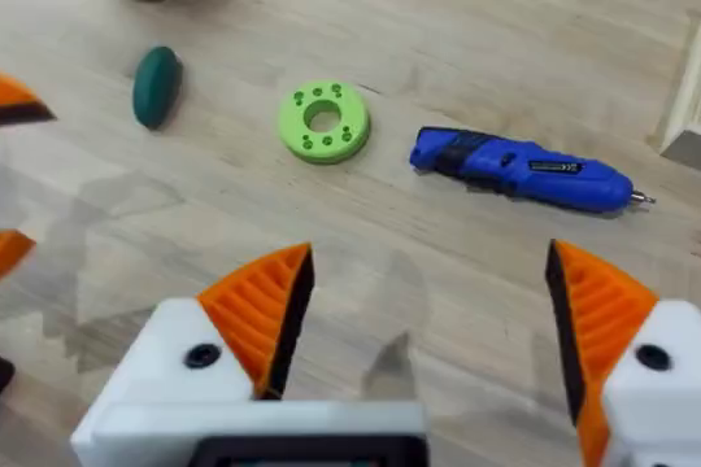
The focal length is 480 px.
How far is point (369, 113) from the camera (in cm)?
49.4
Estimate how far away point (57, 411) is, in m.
0.405
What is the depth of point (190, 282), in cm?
44.0
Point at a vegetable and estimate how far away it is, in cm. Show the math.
Pixel: (157, 87)
Opposite edges: (144, 126), (167, 47)
Span in pixels = √((167 − 144)² + (126 − 47)²) = 82 px
Real span ≈ 8.8 cm
Distance = focal length × real span / span in pixels = 480 × 8.8 / 82 = 51.5 cm
